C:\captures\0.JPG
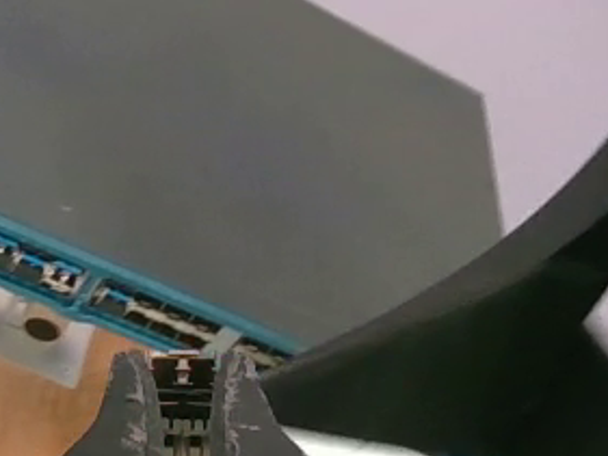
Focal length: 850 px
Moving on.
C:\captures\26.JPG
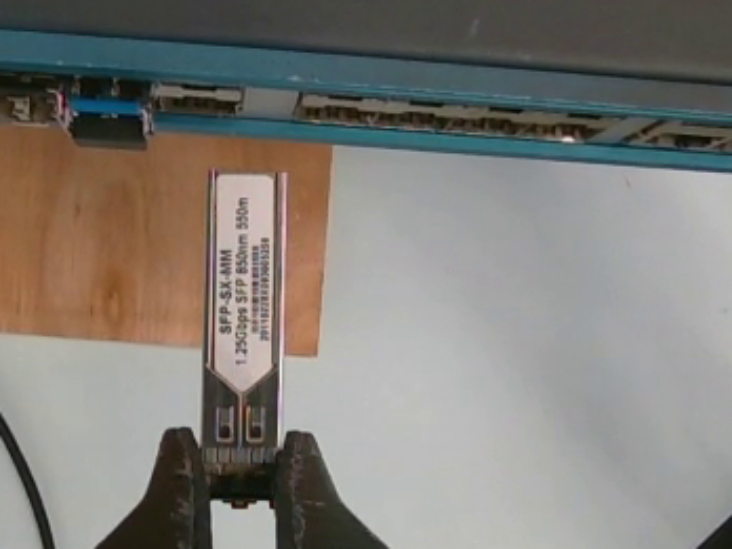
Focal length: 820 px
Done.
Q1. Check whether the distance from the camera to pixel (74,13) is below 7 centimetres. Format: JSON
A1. {"result": false}

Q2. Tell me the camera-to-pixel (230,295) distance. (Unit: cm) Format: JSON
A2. {"result_cm": 13.4}

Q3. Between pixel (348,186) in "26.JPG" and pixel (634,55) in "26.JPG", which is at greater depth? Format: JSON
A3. {"result": "pixel (348,186) in \"26.JPG\""}

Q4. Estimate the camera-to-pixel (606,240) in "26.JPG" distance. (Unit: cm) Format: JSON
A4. {"result_cm": 48.5}

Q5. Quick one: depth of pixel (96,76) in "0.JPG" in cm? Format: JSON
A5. {"result_cm": 42.0}

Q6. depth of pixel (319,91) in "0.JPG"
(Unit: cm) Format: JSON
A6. {"result_cm": 52.8}

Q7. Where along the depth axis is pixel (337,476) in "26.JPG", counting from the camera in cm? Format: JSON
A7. {"result_cm": 43.8}

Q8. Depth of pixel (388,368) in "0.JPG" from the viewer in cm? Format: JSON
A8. {"result_cm": 22.0}

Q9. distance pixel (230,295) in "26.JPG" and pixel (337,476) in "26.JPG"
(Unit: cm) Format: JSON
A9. {"result_cm": 32.1}

